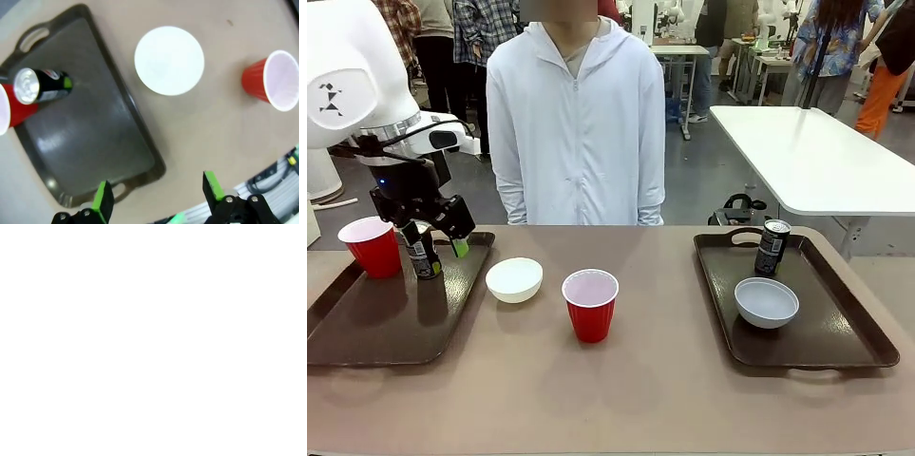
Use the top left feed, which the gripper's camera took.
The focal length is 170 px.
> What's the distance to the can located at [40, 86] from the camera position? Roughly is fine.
205 millimeters
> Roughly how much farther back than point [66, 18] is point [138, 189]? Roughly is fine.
85 millimeters
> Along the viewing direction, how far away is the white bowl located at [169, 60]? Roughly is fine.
233 millimeters
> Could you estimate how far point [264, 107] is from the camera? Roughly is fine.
347 millimeters
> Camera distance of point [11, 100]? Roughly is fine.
224 millimeters
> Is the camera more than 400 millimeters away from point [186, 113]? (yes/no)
no
